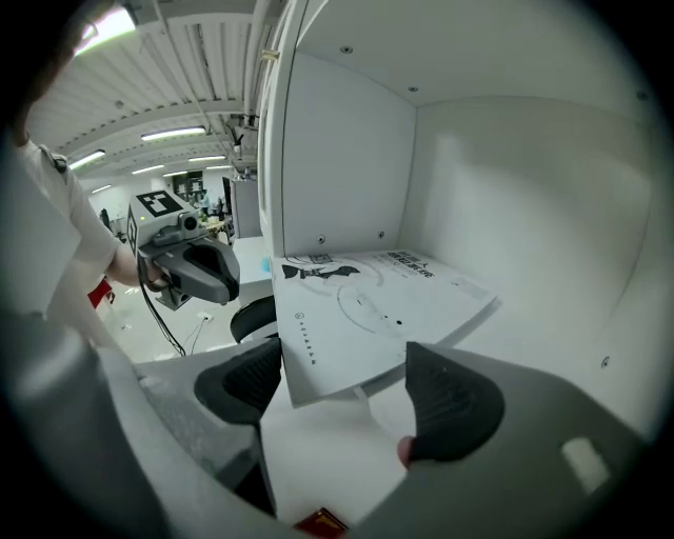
Operator: The spot at (336,359) and the book located at (369,306): which of them is farther from the lens?
Robot: Looks like the book located at (369,306).
Operator: Of the two, the spot at (244,352) and the spot at (390,205), which is closest to the camera?
Robot: Pretty sure it's the spot at (244,352).
Operator: Is the spot at (254,143) nearer the camera than the spot at (416,168) is?
Robot: Nope.
Operator: Please verify whether the lens is less than 0.06 m from the spot at (360,328).
Robot: Nope.
Operator: I need to know if the spot at (298,413) is closer than 0.2 m to the camera.
Robot: Nope.
Operator: How far is the spot at (416,168) away from the book located at (369,306)?
Robot: About 0.290 m, straight-line.
